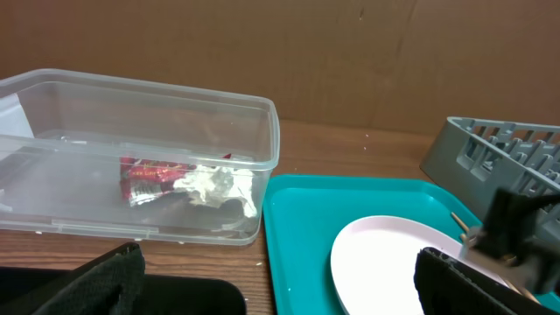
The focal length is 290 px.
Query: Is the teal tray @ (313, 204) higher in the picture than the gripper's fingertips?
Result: Yes.
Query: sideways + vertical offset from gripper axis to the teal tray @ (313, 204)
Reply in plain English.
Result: The alignment correction needed for the teal tray @ (313, 204) in gripper coordinates is 4.4 centimeters right and 15.2 centimeters down.
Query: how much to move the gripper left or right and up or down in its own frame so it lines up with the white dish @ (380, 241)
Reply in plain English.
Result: It's 11.6 centimeters right and 16.1 centimeters down in the gripper's frame.
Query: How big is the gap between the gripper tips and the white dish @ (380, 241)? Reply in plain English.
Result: Distance is 27.0 centimeters.
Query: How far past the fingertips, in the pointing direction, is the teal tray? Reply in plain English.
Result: Roughly 24.7 centimeters.
